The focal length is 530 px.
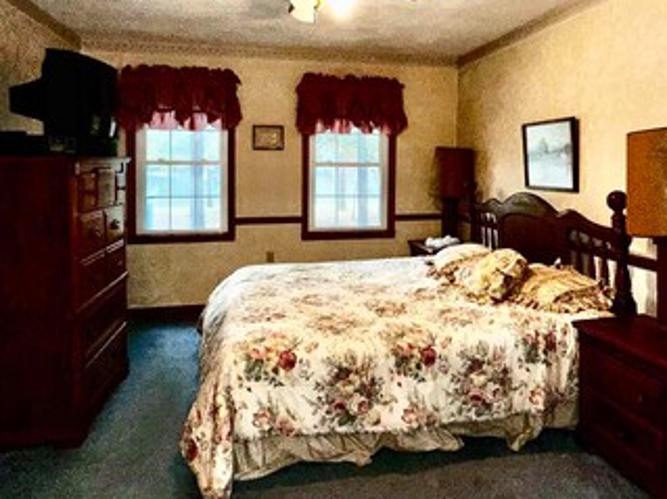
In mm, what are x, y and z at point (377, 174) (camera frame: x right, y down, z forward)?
(464, -791, 5258)

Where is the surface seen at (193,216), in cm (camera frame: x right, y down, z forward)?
(-127, -35, 502)

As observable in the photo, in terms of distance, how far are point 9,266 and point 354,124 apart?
3.09m

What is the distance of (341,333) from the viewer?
8.49 feet

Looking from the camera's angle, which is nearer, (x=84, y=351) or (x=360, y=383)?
(x=360, y=383)

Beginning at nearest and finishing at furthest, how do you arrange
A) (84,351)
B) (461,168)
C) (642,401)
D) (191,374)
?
(642,401) → (84,351) → (191,374) → (461,168)

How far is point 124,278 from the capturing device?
144 inches

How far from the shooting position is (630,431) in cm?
232

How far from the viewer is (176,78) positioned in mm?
4586

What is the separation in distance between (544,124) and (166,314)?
11.9ft

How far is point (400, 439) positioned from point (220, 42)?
3562 mm

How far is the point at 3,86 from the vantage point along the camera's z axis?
340 centimetres

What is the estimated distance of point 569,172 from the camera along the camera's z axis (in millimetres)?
3400

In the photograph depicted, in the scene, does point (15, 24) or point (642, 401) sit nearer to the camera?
point (642, 401)

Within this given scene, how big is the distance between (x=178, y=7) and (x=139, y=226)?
209 centimetres

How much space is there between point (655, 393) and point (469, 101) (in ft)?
11.3

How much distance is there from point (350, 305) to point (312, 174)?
7.95 feet

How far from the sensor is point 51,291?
112 inches

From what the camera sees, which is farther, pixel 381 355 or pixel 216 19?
pixel 216 19

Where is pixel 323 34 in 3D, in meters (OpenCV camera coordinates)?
(-0.07, -1.80, 4.20)

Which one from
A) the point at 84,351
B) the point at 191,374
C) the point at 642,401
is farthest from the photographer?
the point at 191,374

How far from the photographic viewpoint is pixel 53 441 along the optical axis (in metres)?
2.93

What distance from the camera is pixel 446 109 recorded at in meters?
5.19
